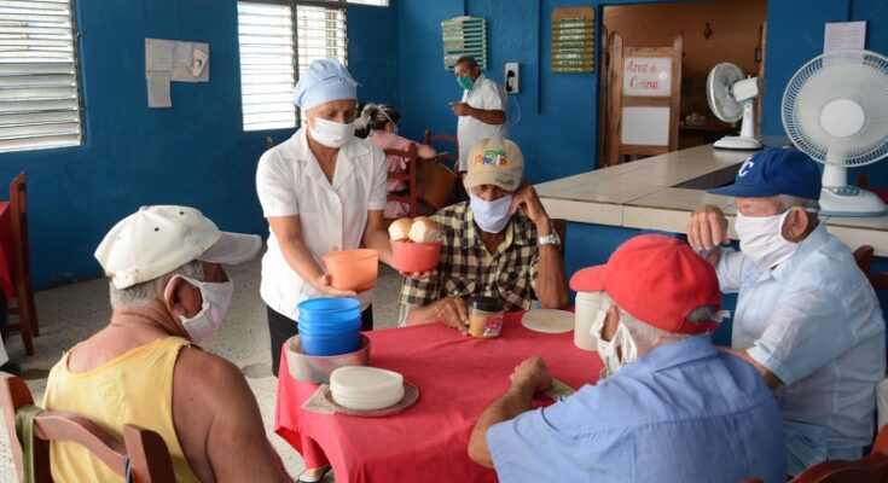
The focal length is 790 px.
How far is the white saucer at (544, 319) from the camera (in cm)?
222.9
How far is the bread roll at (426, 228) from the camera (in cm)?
224.6
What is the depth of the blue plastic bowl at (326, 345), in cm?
181.6
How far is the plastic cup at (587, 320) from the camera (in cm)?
198.7
